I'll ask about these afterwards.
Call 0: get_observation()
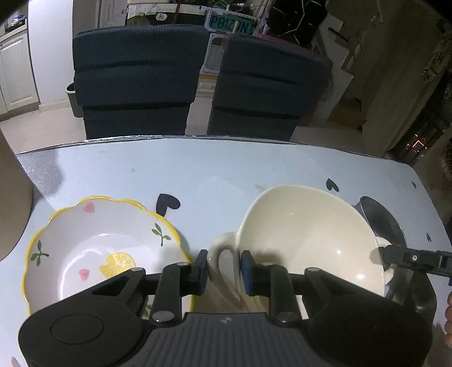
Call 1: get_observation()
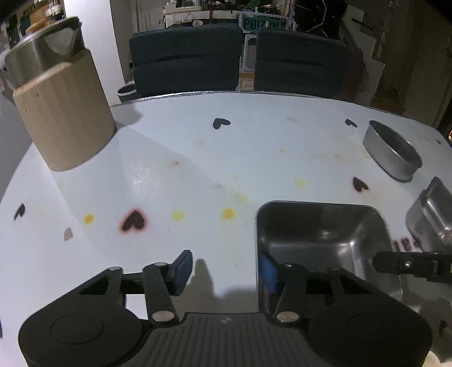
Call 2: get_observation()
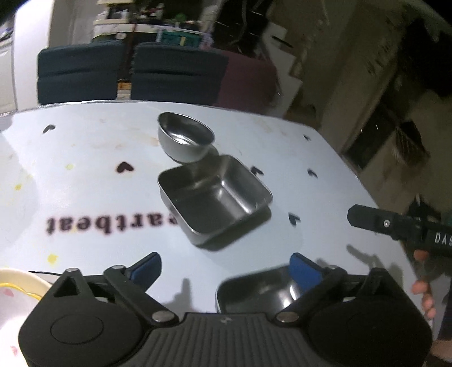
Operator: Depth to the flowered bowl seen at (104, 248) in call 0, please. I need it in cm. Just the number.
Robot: 18.0
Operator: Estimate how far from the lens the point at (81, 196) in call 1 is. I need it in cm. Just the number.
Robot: 22.1
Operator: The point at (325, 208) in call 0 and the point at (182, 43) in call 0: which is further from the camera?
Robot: point at (182, 43) in call 0
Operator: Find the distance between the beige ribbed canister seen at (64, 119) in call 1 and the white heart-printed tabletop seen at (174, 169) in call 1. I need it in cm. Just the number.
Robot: 16.9
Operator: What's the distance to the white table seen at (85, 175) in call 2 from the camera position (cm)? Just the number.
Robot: 24.9
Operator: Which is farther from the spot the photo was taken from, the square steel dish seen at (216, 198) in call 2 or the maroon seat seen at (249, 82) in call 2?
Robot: maroon seat
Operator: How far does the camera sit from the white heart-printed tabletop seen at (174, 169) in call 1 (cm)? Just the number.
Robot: 24.7
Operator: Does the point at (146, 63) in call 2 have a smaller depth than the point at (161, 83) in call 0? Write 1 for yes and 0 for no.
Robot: 0
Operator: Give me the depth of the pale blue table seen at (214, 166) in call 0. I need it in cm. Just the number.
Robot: 27.7
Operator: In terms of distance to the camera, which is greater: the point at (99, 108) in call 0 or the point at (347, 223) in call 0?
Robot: point at (99, 108) in call 0
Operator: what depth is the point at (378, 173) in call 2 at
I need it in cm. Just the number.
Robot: 182.8
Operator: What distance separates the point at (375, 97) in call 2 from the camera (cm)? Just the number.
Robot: 171.4
